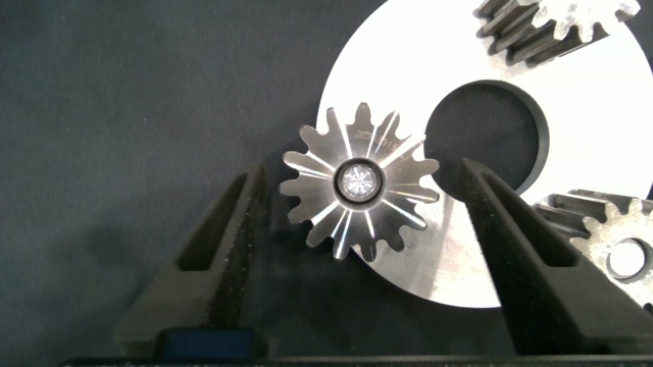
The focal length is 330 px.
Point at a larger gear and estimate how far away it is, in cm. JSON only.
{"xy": [357, 188], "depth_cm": 10.7}
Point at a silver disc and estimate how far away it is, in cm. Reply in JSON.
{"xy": [413, 55], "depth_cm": 12.9}
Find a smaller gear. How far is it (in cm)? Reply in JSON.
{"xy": [541, 29], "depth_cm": 10.7}
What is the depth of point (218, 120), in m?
0.140
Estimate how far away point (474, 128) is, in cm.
13.6
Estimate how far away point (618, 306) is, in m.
0.067
